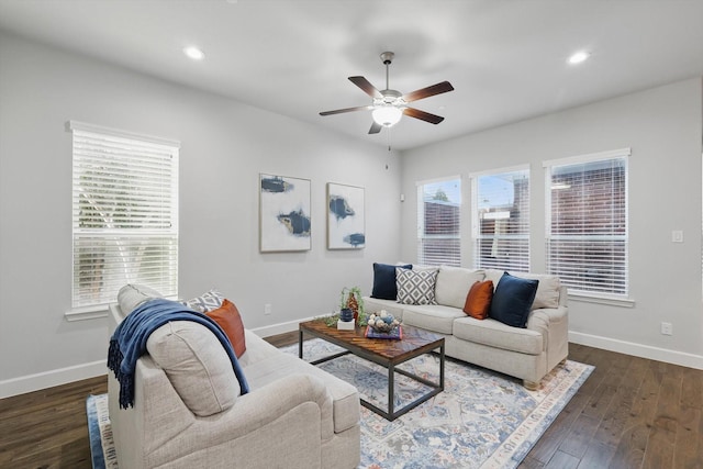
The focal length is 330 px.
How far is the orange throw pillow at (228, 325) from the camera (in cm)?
219.7
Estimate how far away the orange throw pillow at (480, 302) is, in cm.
328.8
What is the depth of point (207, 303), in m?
2.268
